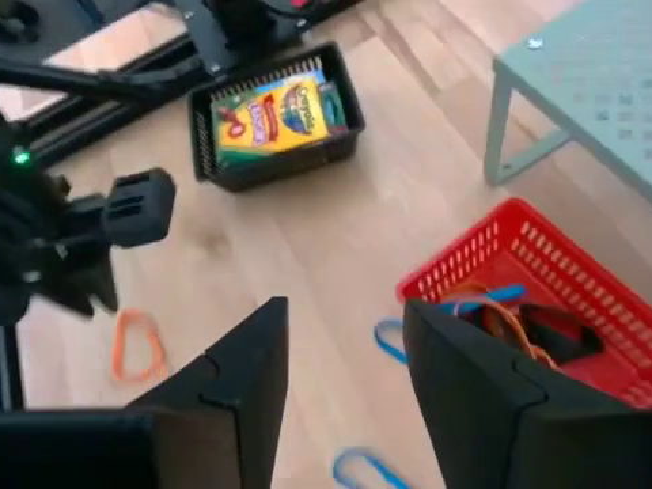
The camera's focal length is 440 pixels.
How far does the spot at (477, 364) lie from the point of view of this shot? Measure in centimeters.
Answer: 7.2 cm.
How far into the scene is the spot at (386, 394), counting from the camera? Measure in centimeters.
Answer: 33.4 cm, roughly.
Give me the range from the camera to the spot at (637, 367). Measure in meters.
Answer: Depth: 0.303 m.
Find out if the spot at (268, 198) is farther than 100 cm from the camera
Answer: No.
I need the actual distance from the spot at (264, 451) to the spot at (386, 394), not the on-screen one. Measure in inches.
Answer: I get 10.8 in.
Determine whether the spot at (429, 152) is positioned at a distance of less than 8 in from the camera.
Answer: No.
